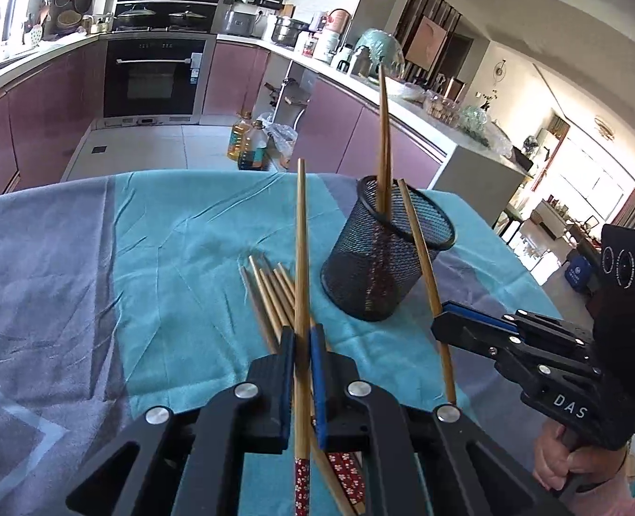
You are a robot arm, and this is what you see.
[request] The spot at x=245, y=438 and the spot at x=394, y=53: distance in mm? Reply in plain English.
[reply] Just about 1807 millimetres.
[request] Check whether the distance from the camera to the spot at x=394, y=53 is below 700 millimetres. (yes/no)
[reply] No
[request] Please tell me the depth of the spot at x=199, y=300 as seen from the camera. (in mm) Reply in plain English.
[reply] About 203 millimetres.
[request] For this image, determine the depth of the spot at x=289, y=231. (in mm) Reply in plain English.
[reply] Roughly 294 millimetres from the viewpoint.
